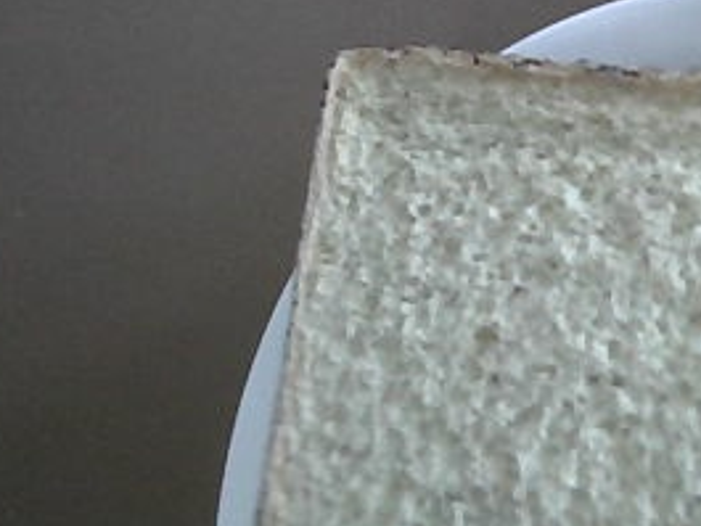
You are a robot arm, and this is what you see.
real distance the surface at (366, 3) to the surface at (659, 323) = 16.5 cm.
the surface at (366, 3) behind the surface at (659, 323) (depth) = 14.1 cm.
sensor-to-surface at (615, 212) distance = 18.1 cm.
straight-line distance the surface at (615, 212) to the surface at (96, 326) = 21.7 cm.
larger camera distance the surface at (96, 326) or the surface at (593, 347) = The surface at (96, 326).
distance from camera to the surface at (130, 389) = 34.9 cm.
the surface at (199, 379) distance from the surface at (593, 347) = 17.1 cm.
